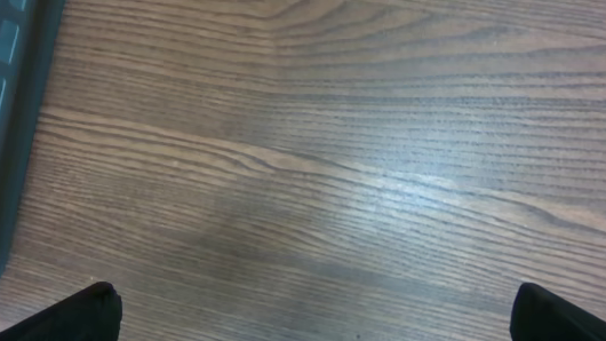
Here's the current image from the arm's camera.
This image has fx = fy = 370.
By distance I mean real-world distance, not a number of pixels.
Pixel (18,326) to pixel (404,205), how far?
Roughly 0.226m.
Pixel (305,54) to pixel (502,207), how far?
Roughly 0.178m.
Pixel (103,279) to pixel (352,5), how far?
Roughly 0.274m.
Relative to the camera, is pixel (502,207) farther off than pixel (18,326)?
Yes.
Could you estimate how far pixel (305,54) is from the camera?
Roughly 0.278m.
